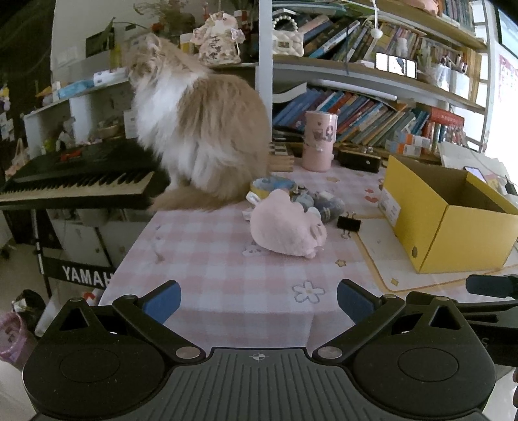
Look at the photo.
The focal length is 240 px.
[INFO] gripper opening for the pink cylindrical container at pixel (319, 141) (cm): 8
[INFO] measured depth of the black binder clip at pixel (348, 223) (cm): 40
